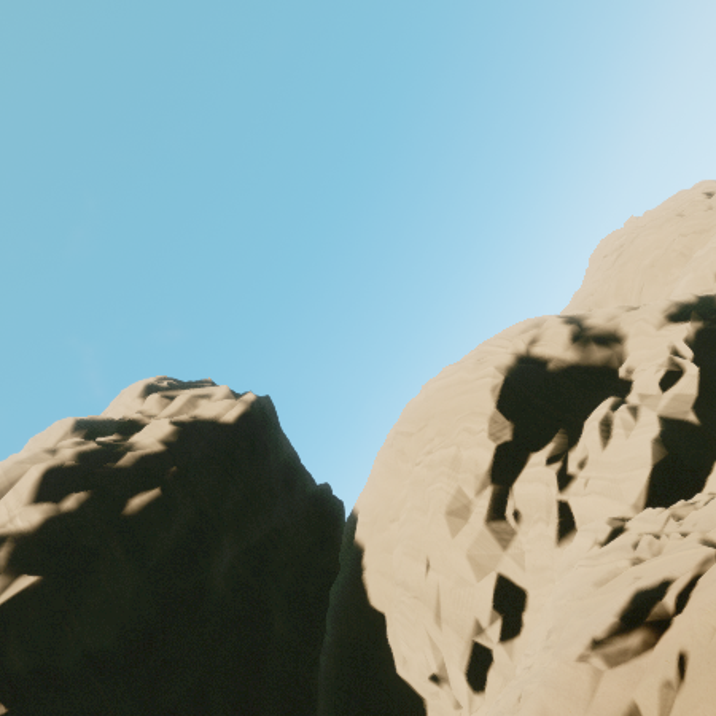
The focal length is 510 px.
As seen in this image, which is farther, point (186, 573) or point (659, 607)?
point (186, 573)

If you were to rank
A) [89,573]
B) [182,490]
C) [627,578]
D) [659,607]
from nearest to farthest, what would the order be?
[659,607] → [627,578] → [89,573] → [182,490]

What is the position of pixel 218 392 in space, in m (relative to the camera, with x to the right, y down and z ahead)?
(-10.84, 2.85, 38.73)

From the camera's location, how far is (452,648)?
49.8 feet

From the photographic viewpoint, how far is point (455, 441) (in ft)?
62.1

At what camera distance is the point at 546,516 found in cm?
1587

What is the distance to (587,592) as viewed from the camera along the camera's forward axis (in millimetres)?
11316

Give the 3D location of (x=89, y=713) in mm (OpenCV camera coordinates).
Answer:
(-9757, 12976, 17001)

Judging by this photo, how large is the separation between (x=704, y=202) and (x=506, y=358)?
2903cm

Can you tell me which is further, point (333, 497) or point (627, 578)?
point (333, 497)

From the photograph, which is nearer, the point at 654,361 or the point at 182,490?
the point at 654,361

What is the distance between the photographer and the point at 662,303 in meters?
24.1

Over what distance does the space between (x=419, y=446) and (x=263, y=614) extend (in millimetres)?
11927

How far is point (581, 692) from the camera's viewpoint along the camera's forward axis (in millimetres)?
8864

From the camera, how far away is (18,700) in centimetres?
1599

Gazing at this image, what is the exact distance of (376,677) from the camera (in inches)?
735

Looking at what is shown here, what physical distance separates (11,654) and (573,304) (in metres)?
47.2

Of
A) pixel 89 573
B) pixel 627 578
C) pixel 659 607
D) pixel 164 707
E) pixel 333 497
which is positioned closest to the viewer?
pixel 659 607

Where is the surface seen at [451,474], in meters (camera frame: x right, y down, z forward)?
(3.26, 4.25, 17.98)

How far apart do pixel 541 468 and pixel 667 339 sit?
9.47m

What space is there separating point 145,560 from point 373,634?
11578 mm

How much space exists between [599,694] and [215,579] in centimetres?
2104

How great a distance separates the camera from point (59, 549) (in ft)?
70.2
